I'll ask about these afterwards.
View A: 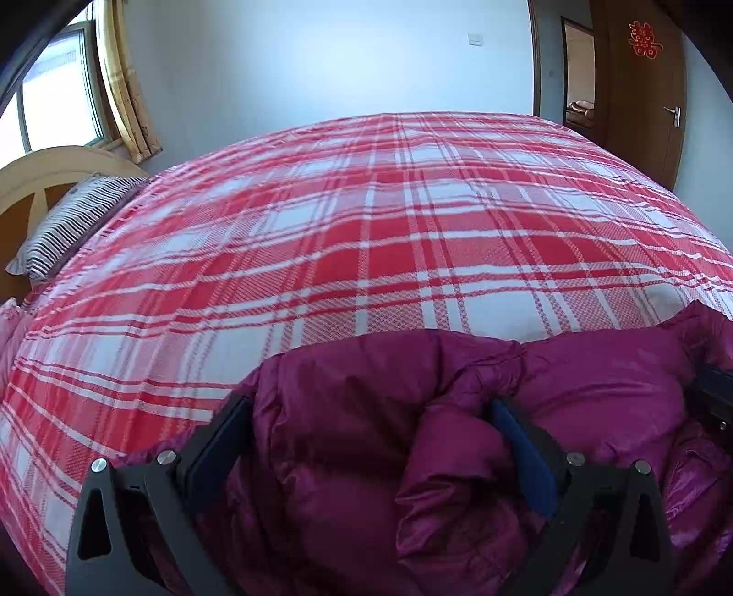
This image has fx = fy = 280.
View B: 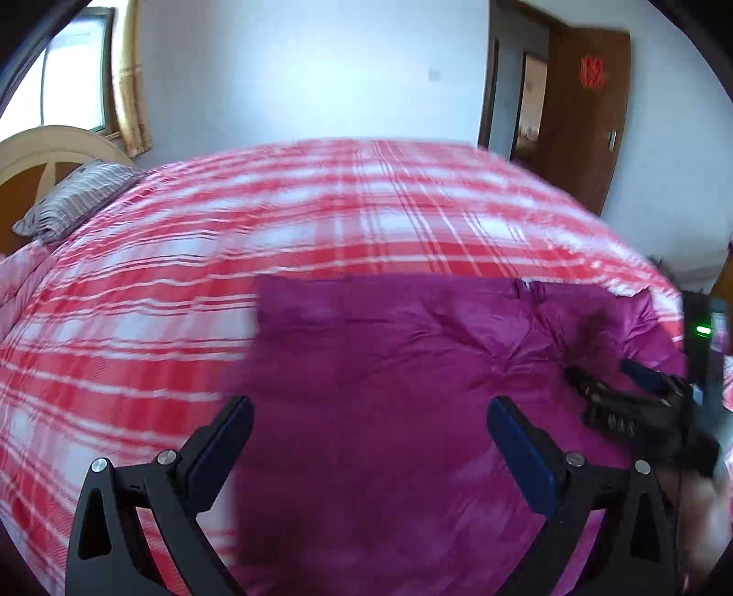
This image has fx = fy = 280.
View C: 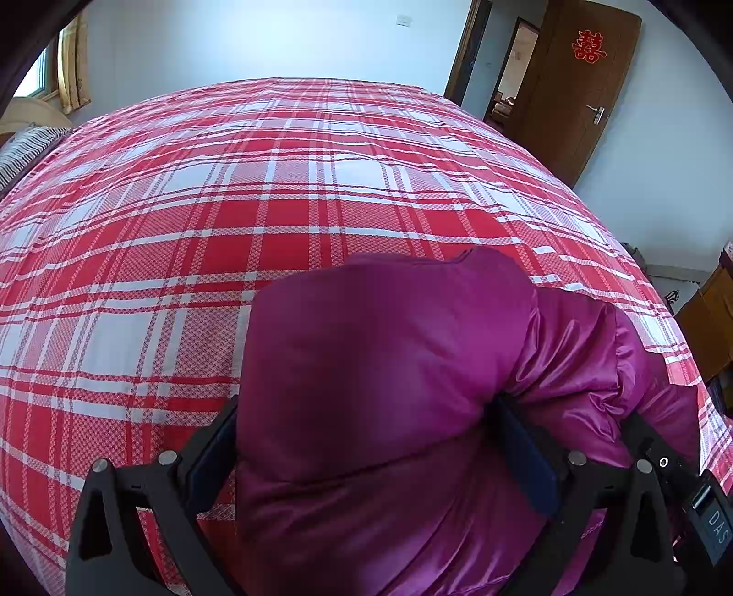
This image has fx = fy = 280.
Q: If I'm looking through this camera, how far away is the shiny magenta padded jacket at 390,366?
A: 8.6 cm
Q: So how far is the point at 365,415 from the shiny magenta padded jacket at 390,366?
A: 1.7 cm
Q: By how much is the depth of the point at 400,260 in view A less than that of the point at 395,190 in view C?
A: 4.6 cm
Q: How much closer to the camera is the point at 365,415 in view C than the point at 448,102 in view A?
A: 129.7 cm
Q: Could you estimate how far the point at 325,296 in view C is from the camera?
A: 9.1 cm
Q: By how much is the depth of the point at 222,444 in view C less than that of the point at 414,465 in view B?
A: 6.5 cm
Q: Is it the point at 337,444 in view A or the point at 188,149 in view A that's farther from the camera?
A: the point at 188,149 in view A
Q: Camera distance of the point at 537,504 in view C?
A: 6.1 cm
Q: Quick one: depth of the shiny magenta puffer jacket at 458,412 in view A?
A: 9.6 cm
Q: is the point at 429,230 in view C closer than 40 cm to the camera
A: yes
